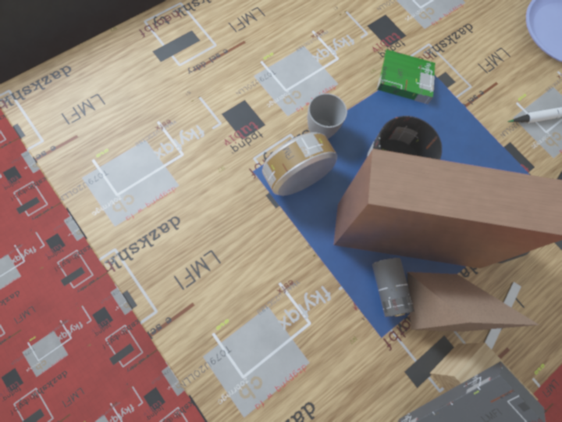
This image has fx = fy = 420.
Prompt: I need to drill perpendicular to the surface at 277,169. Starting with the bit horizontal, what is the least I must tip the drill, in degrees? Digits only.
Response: 38

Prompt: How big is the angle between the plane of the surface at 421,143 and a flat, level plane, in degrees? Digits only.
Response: 89

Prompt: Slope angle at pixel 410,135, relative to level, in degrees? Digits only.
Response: 88

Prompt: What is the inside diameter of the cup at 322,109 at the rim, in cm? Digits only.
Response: 4.5

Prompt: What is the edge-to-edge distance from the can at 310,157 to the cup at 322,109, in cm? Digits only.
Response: 1.5

